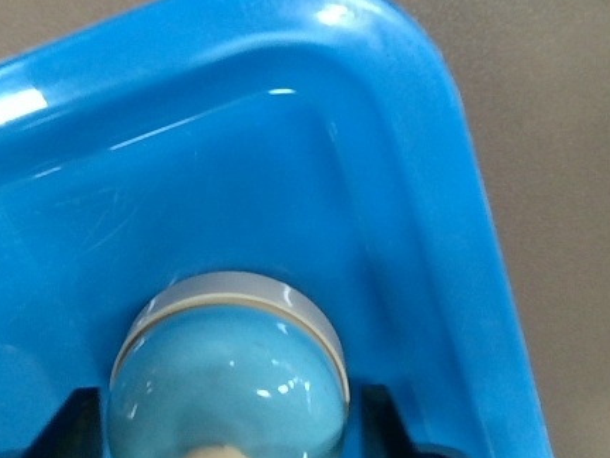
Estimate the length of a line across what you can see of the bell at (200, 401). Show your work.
Actual size ≈ 5.8 cm
Edges: (111, 392), (348, 418)
Apparent size = √((348 - 111)² + (418 - 392)²) = 238 px
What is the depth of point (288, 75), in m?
0.124
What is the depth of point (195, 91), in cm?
12.2
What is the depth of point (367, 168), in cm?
12.6
